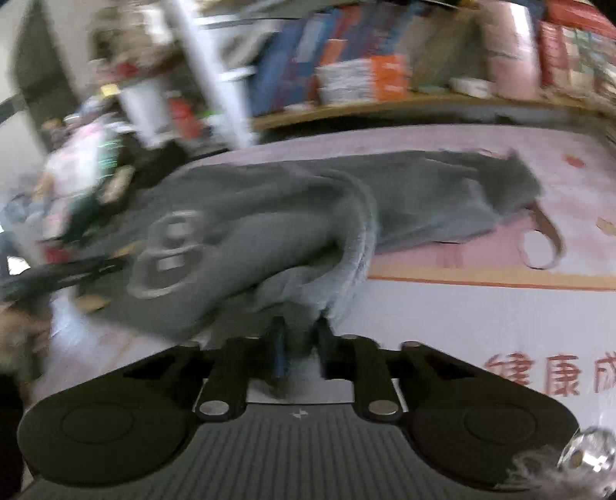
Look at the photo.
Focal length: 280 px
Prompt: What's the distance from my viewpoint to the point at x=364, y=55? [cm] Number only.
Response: 42.4

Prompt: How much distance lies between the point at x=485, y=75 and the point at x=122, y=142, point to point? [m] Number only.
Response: 0.800

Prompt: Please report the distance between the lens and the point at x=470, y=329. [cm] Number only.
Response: 14.8

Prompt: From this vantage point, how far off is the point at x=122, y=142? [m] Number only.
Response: 0.583

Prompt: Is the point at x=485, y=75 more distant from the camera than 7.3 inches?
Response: Yes

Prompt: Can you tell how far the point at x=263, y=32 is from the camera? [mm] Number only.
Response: 424

